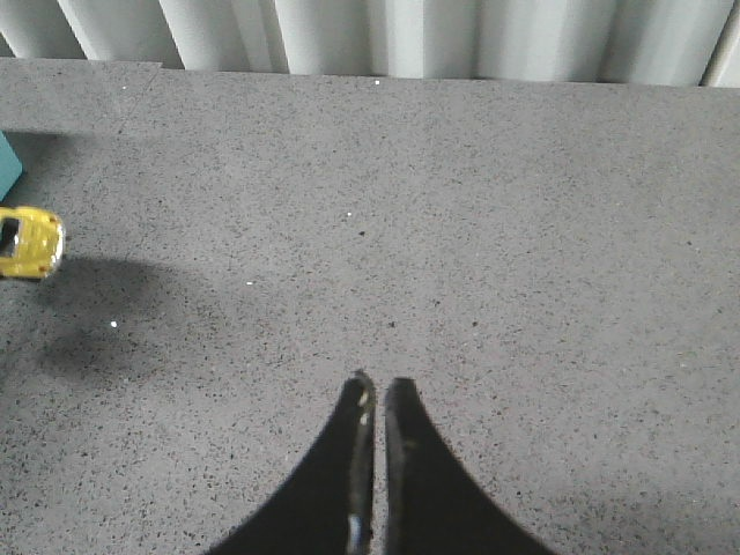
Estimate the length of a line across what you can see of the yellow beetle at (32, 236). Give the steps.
Actual span ≈ 4.9 cm
Edge pixels: (32, 207), (32, 279)
Apparent span = 279 - 207 = 72 px
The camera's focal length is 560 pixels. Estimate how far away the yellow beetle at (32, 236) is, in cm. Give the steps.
Distance from the camera = focal length × actual span / apparent span = 560 × 4.9 / 72 = 38.1 cm
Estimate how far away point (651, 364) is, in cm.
38.4
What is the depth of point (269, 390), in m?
0.394
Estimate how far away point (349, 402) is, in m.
0.100
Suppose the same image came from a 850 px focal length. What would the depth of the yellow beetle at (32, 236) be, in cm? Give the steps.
Distance from the camera = focal length × actual span / apparent span = 850 × 4.9 / 72 = 57.8 cm
